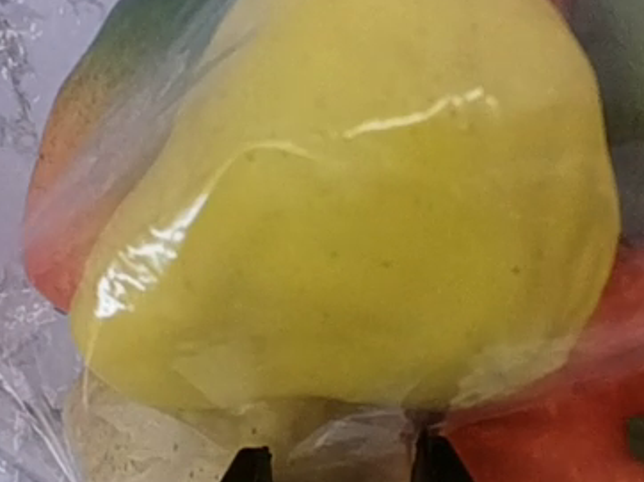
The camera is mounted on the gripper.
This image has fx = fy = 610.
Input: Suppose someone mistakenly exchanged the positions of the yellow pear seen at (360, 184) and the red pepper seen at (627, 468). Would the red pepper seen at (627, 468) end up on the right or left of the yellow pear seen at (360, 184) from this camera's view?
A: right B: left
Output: B
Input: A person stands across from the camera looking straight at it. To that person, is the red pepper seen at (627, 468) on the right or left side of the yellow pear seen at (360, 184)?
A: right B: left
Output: B
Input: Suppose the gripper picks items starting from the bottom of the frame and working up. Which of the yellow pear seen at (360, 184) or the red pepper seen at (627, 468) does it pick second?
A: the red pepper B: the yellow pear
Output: B
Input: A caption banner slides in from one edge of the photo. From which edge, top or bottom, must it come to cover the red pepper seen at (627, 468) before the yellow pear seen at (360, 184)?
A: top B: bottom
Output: B
